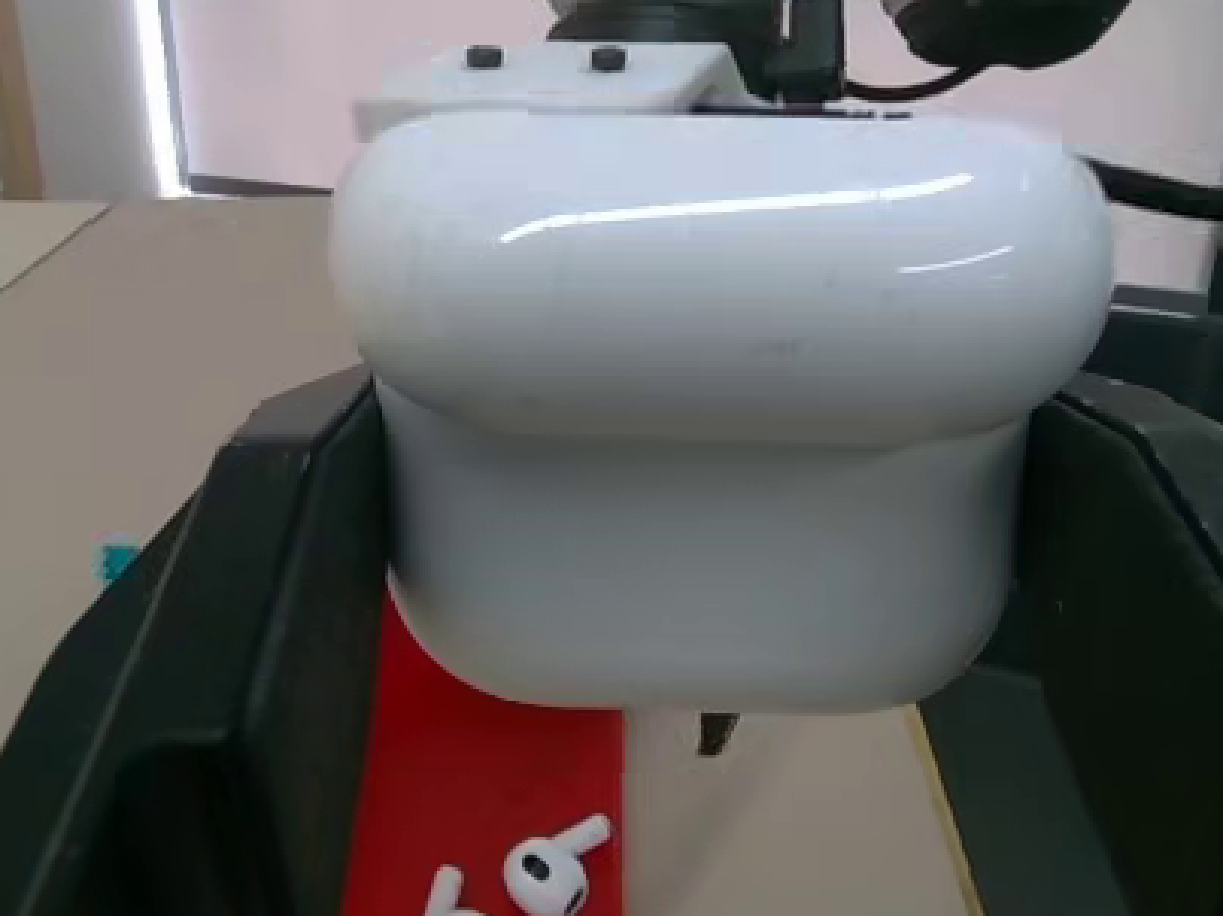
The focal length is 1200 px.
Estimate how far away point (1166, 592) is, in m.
0.07
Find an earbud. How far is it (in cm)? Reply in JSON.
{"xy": [547, 881], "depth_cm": 25.0}
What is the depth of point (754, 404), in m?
0.08
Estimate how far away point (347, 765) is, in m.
0.08
